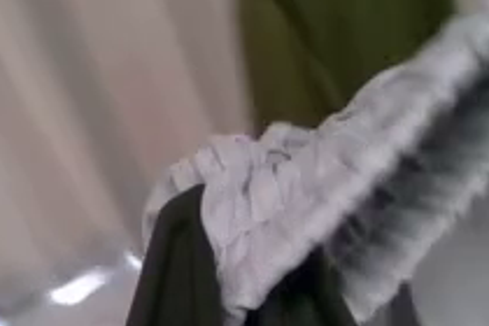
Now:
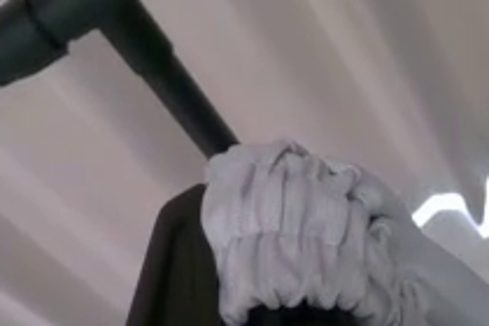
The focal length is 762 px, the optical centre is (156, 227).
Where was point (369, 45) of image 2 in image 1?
[48, 96]
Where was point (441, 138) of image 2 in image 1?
[119, 199]
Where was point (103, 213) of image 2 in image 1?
out of view
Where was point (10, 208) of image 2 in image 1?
out of view
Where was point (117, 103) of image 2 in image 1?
out of view
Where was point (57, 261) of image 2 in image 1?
out of view
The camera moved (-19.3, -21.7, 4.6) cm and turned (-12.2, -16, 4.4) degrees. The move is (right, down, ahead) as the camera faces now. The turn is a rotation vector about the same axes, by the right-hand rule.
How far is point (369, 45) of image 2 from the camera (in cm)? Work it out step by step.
In image 1: (48, 96)
Lens distortion: small
Without the rotation = (48, 96) rotated by (12.2, 16, -4.4) degrees = (246, -79)
Parallax in y = -79 - 45 = -124 px
Pixels from centre = -79 - 227 = -306 px
Depth = (focal length * move down - pixels from centre * move ahead) / parallax = (762 * (-21.7) - (-306) * 4.6) / (-124) = (-16535.4 - (-1407.6)) / (-124) = -15127.8 / (-124) = 122.0 cm
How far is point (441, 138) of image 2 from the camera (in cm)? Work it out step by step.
In image 1: (119, 199)
Lens distortion: small
Without the rotation = (119, 199) rotated by (12.2, 16, -4.4) degrees = (329, 23)
Parallax in y = 23 - 138 = -115 px
Pixels from centre = 23 - 227 = -204 px
Depth = (focal length * move down - pixels from centre * move ahead) / parallax = (762 * (-21.7) - (-204) * 4.6) / (-115) = (-16535.4 - (-938.4)) / (-115) = -15597 / (-115) = 135.6 cm
